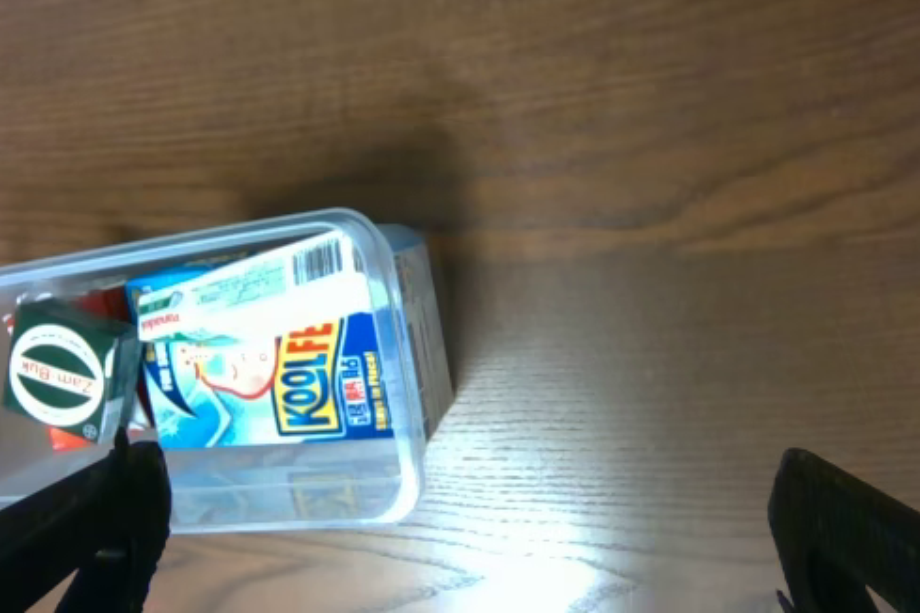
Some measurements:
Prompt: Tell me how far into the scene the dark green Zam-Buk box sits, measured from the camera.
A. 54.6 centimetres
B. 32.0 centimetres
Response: B

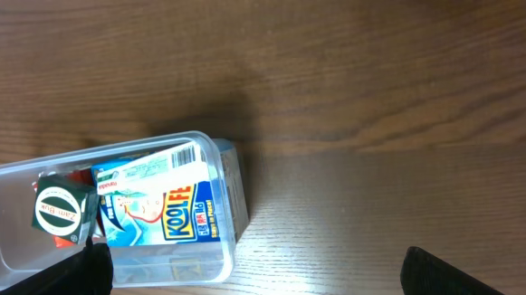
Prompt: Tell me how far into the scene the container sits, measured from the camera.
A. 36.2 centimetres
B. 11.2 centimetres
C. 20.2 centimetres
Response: A

